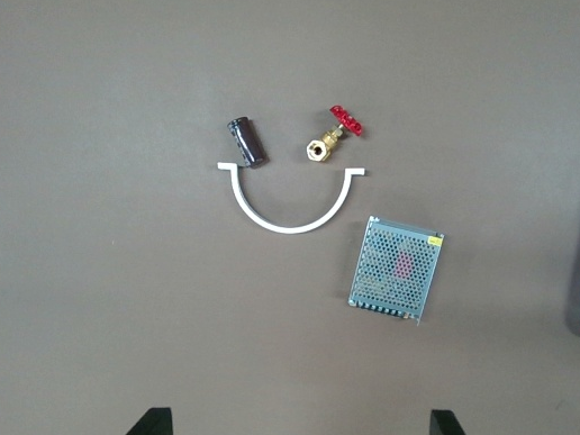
Prompt: Quick check: the perforated metal box near [398, 253] wider than 130 millimetres?
Response: No.

Prompt: Find the depth of the capacitor near [241, 128]. Use mm. Write numbers in words.
Response: Five hundred seventy-four millimetres.

